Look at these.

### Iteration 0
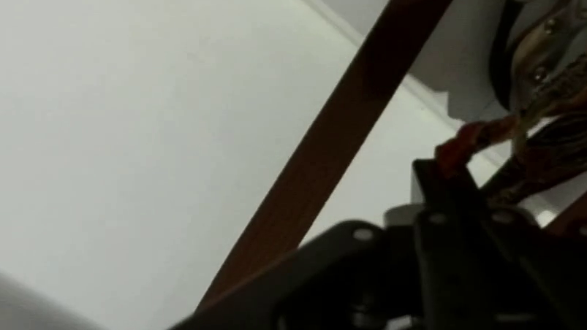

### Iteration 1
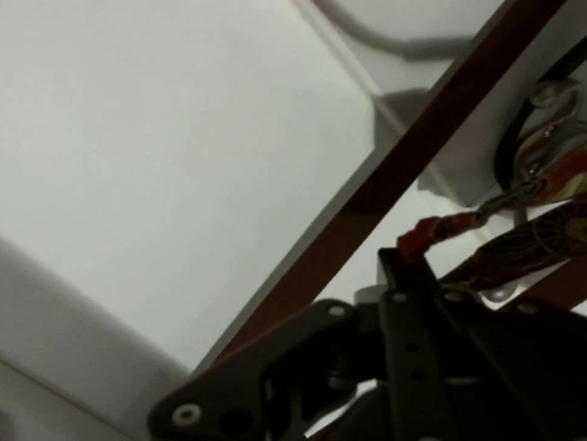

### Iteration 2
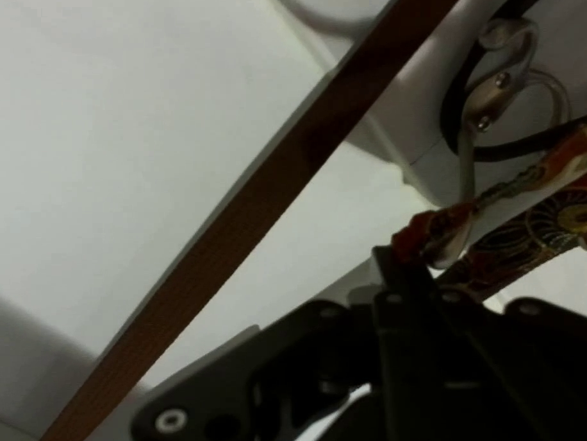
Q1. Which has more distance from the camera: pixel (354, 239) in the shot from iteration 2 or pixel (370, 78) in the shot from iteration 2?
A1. Pixel (354, 239) in the shot from iteration 2 is the more distant one.

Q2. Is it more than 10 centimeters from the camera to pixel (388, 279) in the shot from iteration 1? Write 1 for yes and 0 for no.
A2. 1

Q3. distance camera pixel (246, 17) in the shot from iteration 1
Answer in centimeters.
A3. It's 19.1 centimeters away.

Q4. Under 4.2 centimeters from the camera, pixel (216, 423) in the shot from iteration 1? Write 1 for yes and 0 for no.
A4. 0

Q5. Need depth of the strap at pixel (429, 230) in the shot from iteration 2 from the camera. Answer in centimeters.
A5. I'd estimate 15.4 centimeters.

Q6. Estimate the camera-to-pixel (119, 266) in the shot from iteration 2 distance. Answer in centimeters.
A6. Roughly 20.8 centimeters from the viewpoint.

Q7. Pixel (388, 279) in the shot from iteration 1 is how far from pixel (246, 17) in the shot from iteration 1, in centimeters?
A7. The distance is about 12.6 centimeters.

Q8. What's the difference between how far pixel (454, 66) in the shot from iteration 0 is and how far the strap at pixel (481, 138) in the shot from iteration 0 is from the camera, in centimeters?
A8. Close to 5.6 centimeters.

